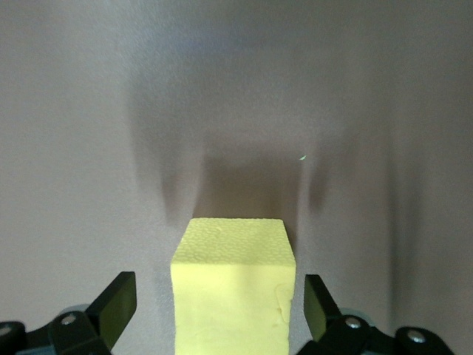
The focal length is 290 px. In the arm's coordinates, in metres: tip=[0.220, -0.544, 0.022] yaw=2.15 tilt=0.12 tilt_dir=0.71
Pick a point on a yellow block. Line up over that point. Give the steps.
Yellow block: at (233, 265)
Going straight down, the gripper lands at: (220, 289)
Error right in the image ≈ 0.009 m
Error up in the image ≈ 0.029 m
Image right, in the arm's axes = (cos(yaw), sin(yaw)) = (cos(2.15), sin(2.15)) = (-0.547, 0.837)
Image up, in the arm's axes = (-sin(yaw), cos(yaw)) = (-0.837, -0.547)
Move = error right × image right + error up × image up = 0.009 × (-0.547, 0.837) + 0.029 × (-0.837, -0.547) = (-0.029, -0.008) m
New position = tip + move = (0.220, -0.544) + (-0.029, -0.008) = (0.191, -0.552) m
Length of the move = √((-0.029)² + (-0.008)²) = 0.030 m
Lined up before the move (within 0.02 m)? 0.030 ≥ 0.02, so no
